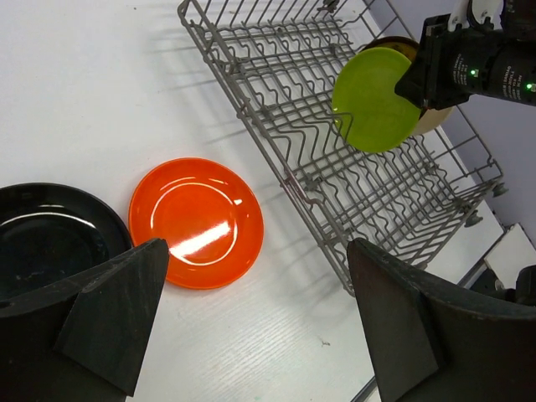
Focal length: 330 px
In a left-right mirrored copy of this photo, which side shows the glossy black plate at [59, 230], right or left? right
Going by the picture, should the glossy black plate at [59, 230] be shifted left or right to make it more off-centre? left
